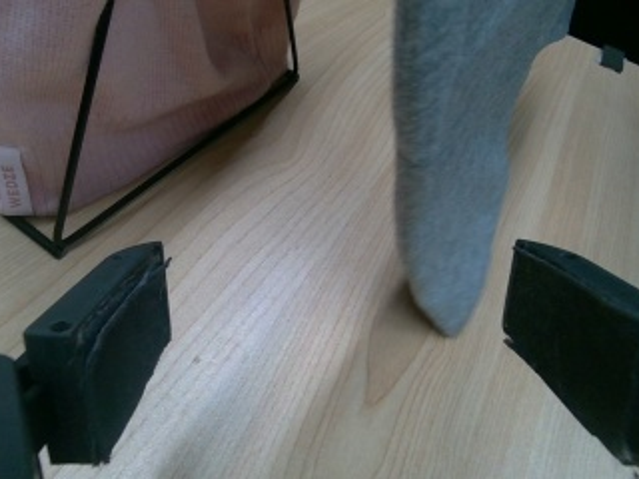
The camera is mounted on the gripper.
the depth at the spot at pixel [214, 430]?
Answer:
0.151 m
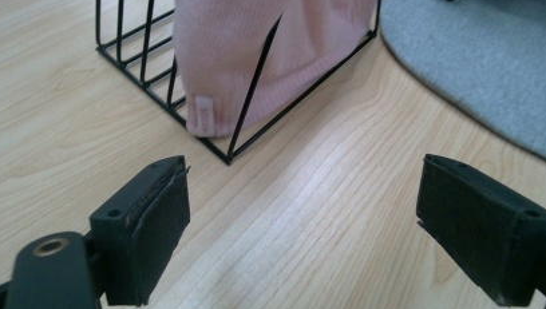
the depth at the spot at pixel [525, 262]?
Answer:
0.064 m
